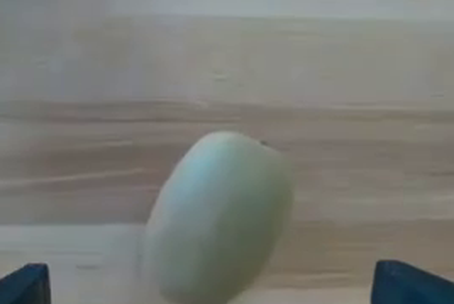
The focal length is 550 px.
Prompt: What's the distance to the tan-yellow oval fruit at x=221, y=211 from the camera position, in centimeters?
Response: 20.3 centimeters

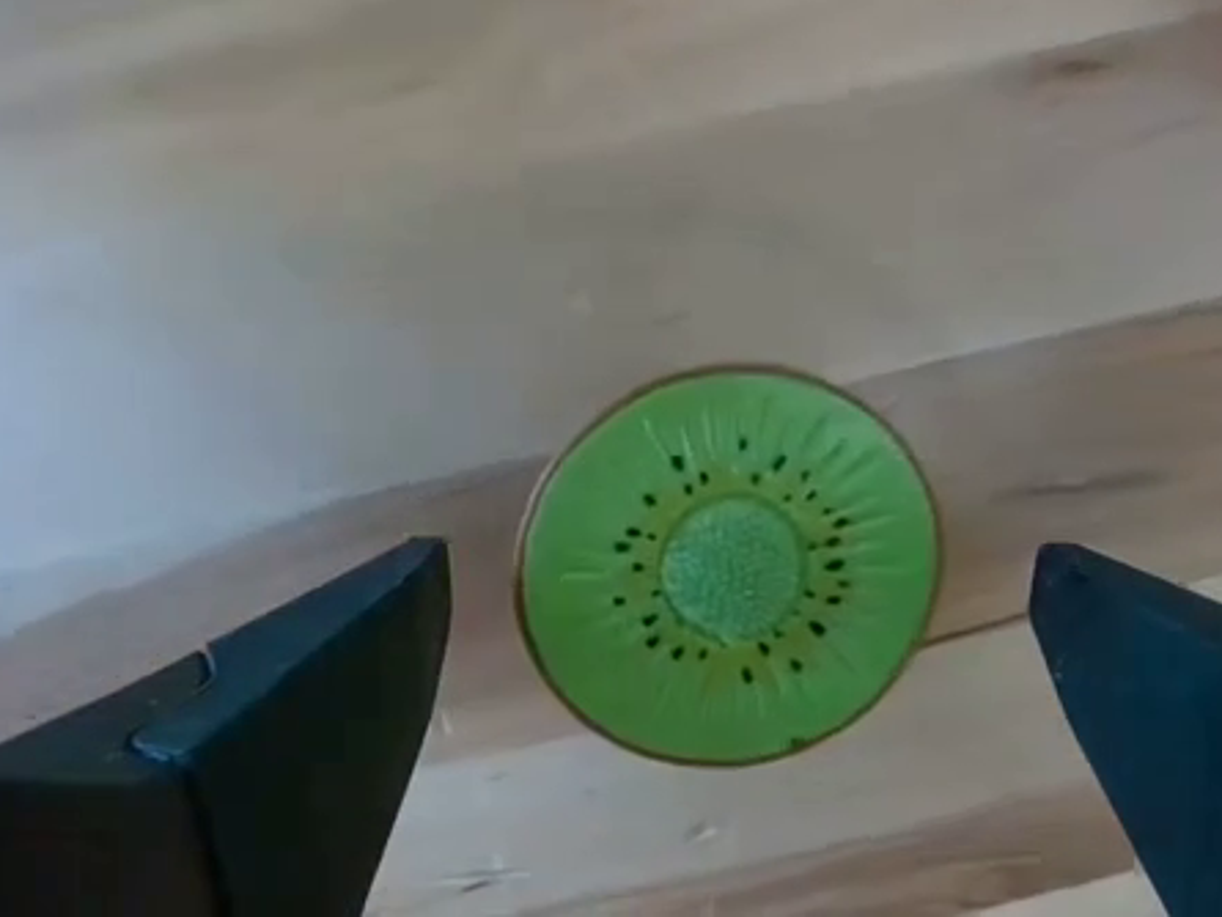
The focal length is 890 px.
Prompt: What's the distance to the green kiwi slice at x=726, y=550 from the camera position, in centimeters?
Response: 10.4 centimeters

